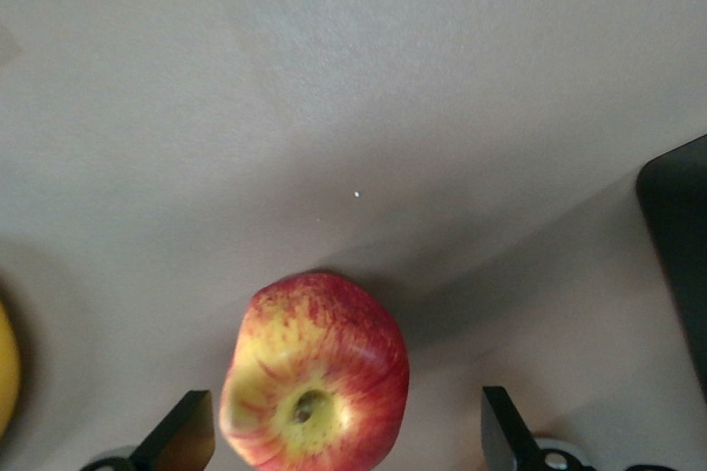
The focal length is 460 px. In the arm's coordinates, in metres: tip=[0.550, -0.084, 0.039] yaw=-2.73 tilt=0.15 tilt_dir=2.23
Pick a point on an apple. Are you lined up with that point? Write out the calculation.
Apple: pixel (314, 380)
Where the gripper would land: (350, 398)
Error right in the picture ≈ -0.011 m
Error up in the picture ≈ 0.017 m
Picture right, in the arm's axes = (cos(yaw), sin(yaw)) = (cos(-2.73), sin(-2.73)) = (-0.916, -0.400)
Picture up, in the arm's axes = (-sin(yaw), cos(yaw)) = (0.400, -0.916)
Move = error right × picture right + error up × picture up = -0.011 × (-0.916, -0.400) + 0.017 × (0.400, -0.916) = (0.017, -0.011) m
Target = tip + move = (0.550, -0.084) + (0.017, -0.011) = (0.567, -0.095) m
Distance to move = √(0.017² + (-0.011)²) = 0.02025 m
Lined up (within 0.02 m)? 0.02025 ≥ 0.02, so no
